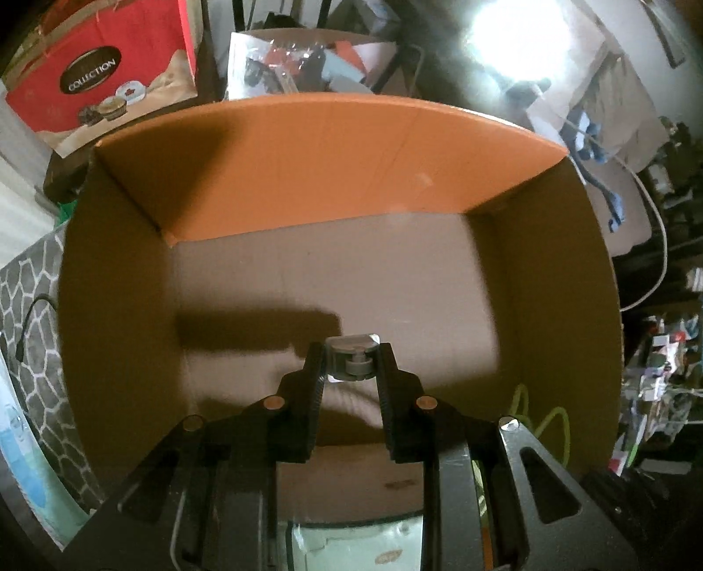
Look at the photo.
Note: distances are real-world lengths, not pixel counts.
The direct distance between the spot at pixel <187, 170> and the spot at pixel <176, 301> works out to 81 millimetres.
The distance between the lens and the spot at pixel <286, 79> is 338 millimetres.
From where the picture was taken, the spot at pixel <176, 301> is about 132 millimetres away.
Of the spot at pixel <516, 254> and the spot at pixel <353, 103>, the camera is closer to the spot at pixel <353, 103>.
